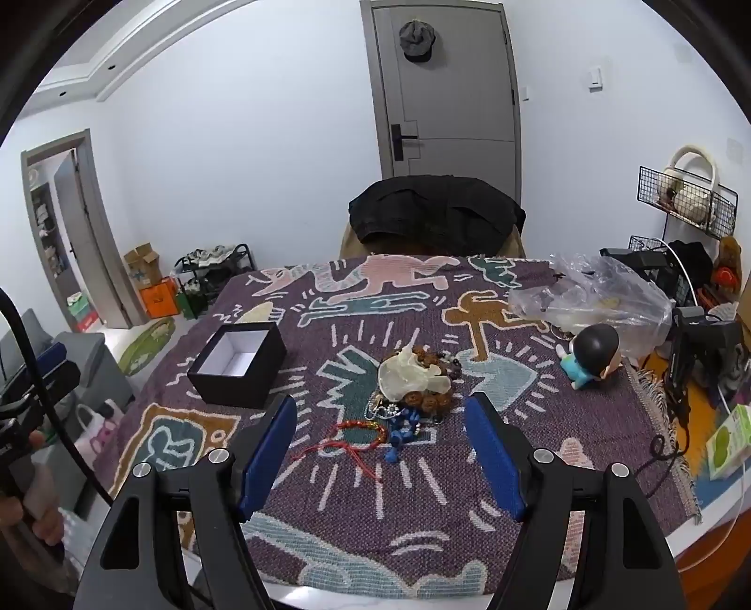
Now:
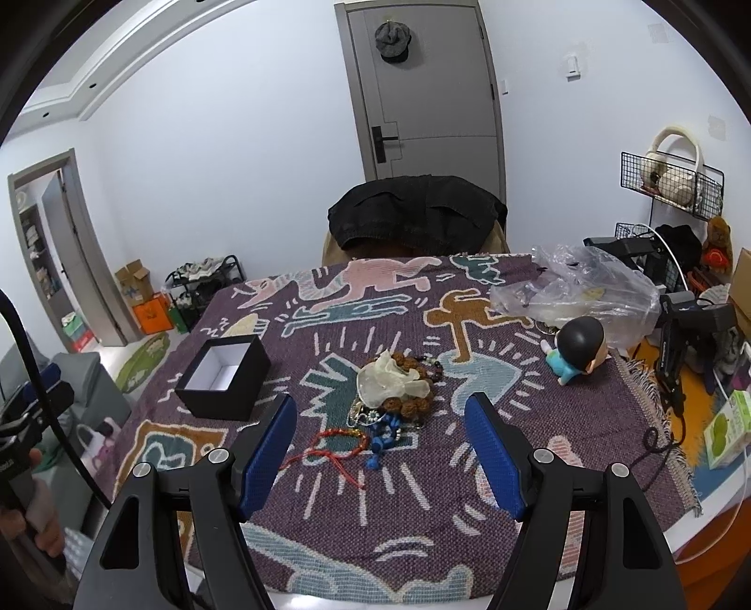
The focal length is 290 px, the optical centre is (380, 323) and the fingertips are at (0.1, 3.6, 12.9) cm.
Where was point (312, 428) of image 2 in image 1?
[329, 419]
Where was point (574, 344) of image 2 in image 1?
[590, 349]
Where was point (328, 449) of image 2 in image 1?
[345, 440]
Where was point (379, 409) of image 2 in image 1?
[399, 403]
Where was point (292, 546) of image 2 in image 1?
[305, 538]
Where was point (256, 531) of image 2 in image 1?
[267, 521]
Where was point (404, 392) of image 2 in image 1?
[426, 387]
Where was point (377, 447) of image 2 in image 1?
[395, 440]
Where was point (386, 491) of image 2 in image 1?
[403, 485]
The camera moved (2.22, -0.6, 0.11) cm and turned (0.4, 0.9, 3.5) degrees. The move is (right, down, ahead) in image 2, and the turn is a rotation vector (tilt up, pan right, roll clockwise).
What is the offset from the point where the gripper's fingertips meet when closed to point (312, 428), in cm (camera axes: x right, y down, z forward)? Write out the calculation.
Same point in image 1: (329, 419)
Lens distortion: too large to triangulate
Estimated depth ≈ 32.1 cm
Right of the camera ≈ -8.0 cm
Down from the camera ≈ 12.5 cm
From the fingertips = (right, down, depth) - fingertips = (-8.0, 12.5, 32.1) - (0.1, 3.6, 12.9) = (-8.1, 8.9, 19.2) cm
Would closing now pinch that exact spot? no
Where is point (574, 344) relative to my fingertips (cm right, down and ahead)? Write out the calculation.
Same point in image 1: (590, 349)
Lens distortion: too large to triangulate
Estimated depth ≈ 27.0 cm
Right of the camera ≈ 21.7 cm
Down from the camera ≈ 2.3 cm
From the fingertips = (right, down, depth) - fingertips = (21.7, 2.3, 27.0) - (0.1, 3.6, 12.9) = (21.6, -1.3, 14.1) cm
Would closing now pinch that exact spot? no
